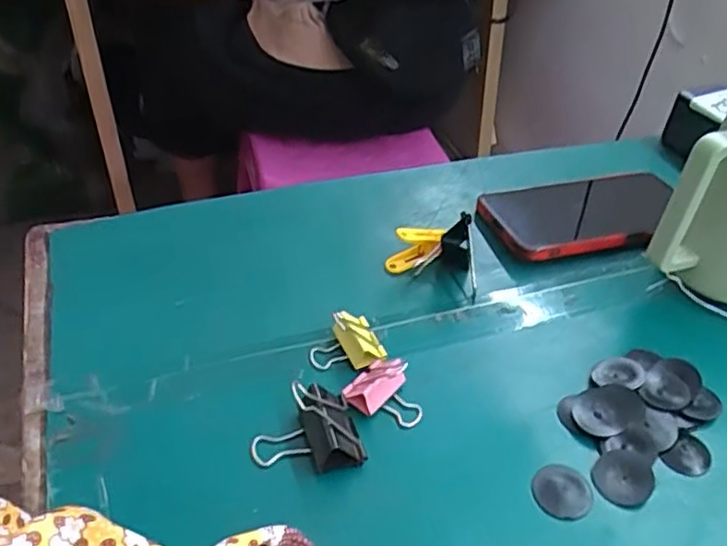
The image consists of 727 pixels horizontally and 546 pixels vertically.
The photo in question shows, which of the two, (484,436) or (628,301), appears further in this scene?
(628,301)

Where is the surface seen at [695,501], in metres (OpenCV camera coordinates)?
(0.162, 0.111, 0.329)

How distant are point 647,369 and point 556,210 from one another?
0.514ft

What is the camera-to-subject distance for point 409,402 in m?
0.364

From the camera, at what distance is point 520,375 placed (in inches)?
15.20

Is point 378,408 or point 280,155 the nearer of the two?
point 378,408

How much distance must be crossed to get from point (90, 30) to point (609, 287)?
0.925 metres

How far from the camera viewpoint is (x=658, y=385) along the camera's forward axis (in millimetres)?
373

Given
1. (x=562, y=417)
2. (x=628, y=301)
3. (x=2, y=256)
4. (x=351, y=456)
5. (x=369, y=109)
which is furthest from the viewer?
(x=2, y=256)

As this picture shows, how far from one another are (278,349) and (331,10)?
1.600ft

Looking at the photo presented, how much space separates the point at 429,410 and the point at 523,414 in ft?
0.167

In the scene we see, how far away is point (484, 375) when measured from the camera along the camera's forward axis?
0.384 meters

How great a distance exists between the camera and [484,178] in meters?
0.542

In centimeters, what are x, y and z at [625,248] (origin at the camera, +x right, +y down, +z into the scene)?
(18.4, -1.7, 47.2)

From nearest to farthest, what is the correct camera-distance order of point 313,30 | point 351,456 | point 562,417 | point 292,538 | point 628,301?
point 292,538 < point 351,456 < point 562,417 < point 628,301 < point 313,30

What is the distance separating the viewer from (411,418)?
35.9 centimetres

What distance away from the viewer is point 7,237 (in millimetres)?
1441

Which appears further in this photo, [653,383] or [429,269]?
[429,269]

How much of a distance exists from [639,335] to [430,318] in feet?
0.431

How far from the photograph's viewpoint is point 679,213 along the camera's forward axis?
40.6cm

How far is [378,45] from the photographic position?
2.630 ft

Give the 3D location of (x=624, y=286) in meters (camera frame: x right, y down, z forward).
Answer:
(0.176, 0.009, 0.454)

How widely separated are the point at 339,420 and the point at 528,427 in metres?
0.102
